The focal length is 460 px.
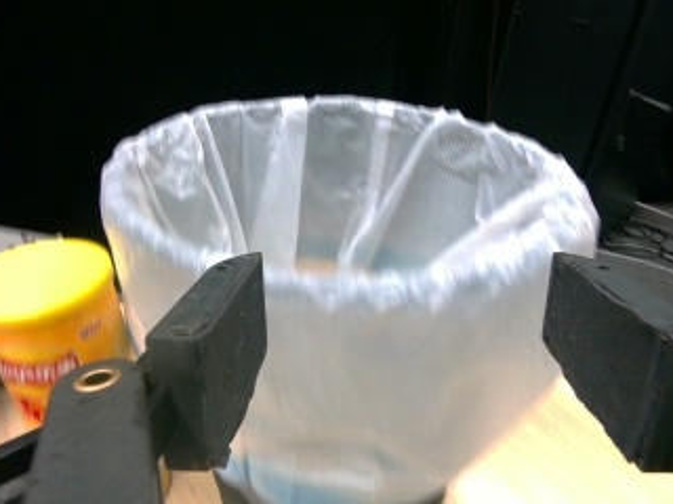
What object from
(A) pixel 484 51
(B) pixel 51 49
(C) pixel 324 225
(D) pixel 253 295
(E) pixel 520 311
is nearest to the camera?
(D) pixel 253 295

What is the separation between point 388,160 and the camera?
1.130 feet

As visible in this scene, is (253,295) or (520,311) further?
(520,311)

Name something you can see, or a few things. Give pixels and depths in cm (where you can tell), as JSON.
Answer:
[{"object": "bag", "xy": [362, 274]}, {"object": "can", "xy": [41, 305], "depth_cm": 23.6}]

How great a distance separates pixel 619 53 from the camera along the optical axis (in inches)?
52.66

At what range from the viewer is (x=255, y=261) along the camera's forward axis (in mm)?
98

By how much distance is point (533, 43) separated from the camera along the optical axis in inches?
56.59

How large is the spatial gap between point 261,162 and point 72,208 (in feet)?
3.084

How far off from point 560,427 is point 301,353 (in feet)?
1.220

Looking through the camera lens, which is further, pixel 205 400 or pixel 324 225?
pixel 324 225

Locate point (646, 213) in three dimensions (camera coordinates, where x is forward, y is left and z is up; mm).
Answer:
(2152, -1533, 192)

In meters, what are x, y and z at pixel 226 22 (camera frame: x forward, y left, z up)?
(1.100, 0.260, 0.548)

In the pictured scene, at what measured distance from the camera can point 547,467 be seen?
1.278 feet

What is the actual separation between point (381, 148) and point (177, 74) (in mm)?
918

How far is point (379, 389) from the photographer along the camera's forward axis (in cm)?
17.0

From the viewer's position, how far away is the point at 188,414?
0.234 feet

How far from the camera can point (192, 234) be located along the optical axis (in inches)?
10.98

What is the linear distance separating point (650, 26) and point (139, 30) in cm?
142.9
